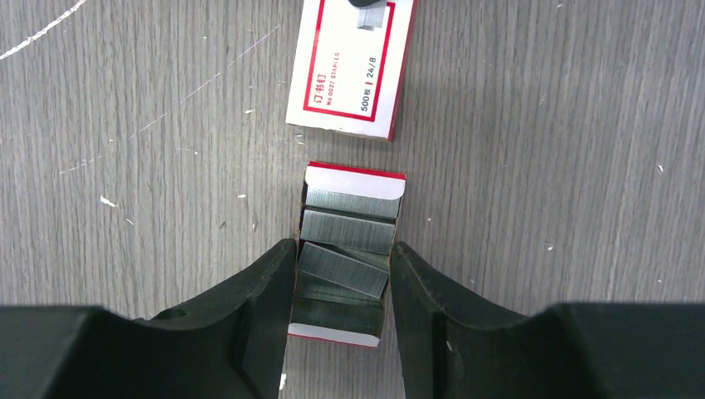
Find the depth of point <184, 186>. Round it.
Answer:
roughly 15 cm
How far is point <444, 336> located from point <401, 219>? Round it.
Answer:
roughly 8 cm
Which sits in front relative to the camera, point <444, 336> or point <599, 39>?
Answer:
point <444, 336>
Measure point <184, 186> to point <27, 193>, straight line. Round it.
Answer:
roughly 7 cm
Taking depth into account, what's the distance between point <599, 39> and point <251, 42>? Round it.
Answer:
roughly 14 cm
please estimate depth for point <621, 150>
Round it.
Answer:
roughly 14 cm
